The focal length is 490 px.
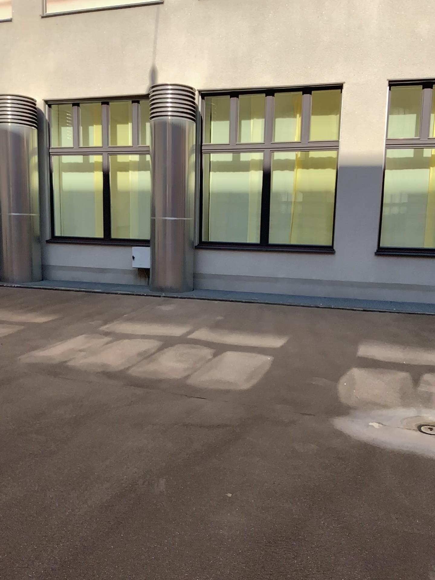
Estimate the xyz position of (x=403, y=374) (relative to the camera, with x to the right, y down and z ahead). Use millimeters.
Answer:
(1736, 803, 4559)

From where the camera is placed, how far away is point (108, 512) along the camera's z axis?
239cm

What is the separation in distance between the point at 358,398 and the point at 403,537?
1.82m

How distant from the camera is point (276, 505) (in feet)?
8.20

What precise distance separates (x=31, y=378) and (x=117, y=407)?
3.44ft

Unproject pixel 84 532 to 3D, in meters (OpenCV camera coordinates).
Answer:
(-0.62, 1.12, 2.23)

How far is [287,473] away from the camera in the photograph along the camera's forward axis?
2.83 meters

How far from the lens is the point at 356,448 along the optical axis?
3.21 meters

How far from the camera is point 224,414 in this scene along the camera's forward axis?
12.0ft

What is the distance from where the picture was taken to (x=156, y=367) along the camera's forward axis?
15.4 feet

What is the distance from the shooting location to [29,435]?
3191 mm

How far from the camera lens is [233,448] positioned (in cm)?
312

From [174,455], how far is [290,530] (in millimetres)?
932

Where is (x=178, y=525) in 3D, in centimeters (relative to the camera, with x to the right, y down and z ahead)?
(-19, 113, 231)

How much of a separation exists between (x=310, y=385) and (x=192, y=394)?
1.08 meters

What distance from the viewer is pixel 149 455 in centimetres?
298
